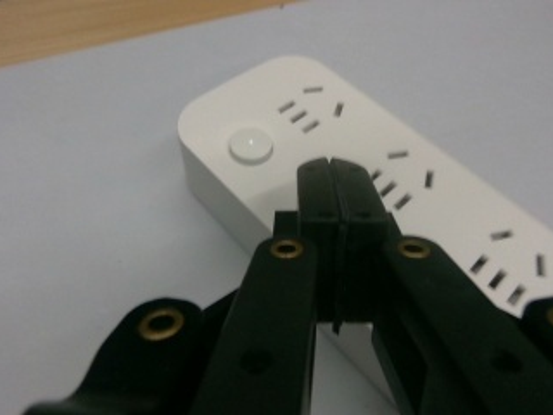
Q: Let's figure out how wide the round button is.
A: 0.014 m.
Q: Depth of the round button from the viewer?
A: 0.126 m.
